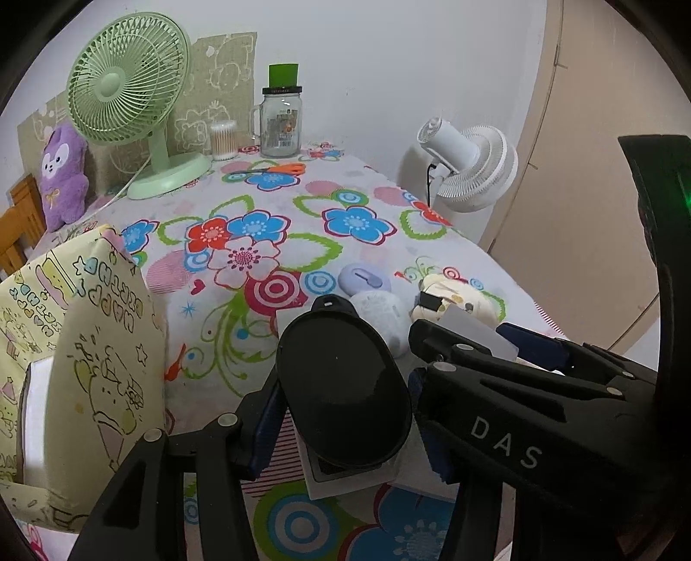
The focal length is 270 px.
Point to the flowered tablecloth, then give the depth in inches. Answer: (258,207), 11.8 inches
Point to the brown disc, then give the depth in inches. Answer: I don't see a brown disc.
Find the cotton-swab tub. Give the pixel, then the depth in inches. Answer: (223,140), 15.8 inches
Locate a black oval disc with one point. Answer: (343,388)
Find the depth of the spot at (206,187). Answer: In camera coordinates, the spot at (206,187) has a depth of 13.3 inches.
